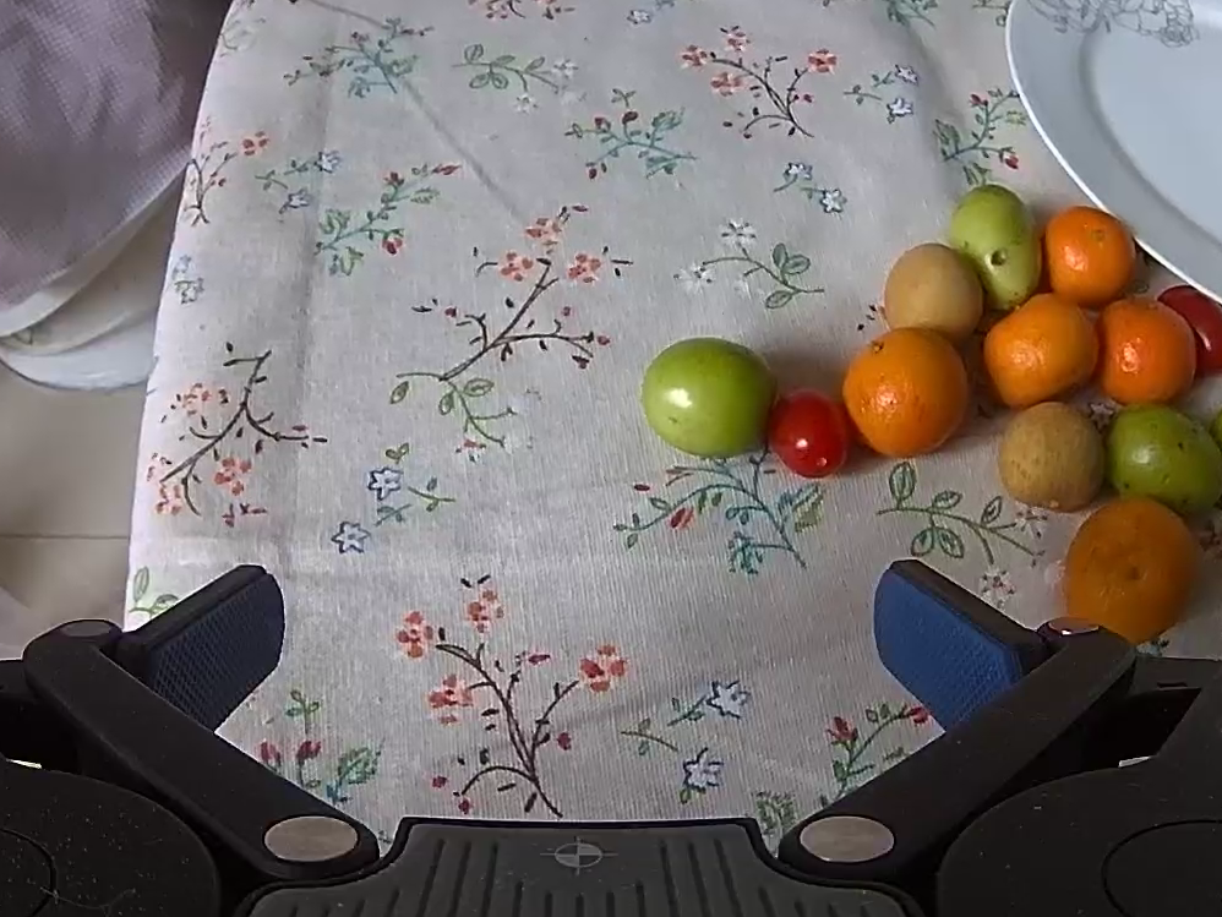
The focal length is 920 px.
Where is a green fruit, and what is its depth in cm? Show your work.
Location: (704, 393)
Endpoints: (644, 379), (767, 413)
Size in the image = sqrt((767 - 644)**2 + (413 - 379)**2) = 128 px
Physical size ~ 3.0 cm
Distance = focal length * physical size / size in the image = 920 * 3.0 / 128 = 21.6 cm
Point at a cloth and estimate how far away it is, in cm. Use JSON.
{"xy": [528, 134], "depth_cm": 29.5}
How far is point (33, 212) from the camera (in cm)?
48.7
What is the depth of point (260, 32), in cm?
33.7
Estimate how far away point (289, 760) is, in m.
0.19
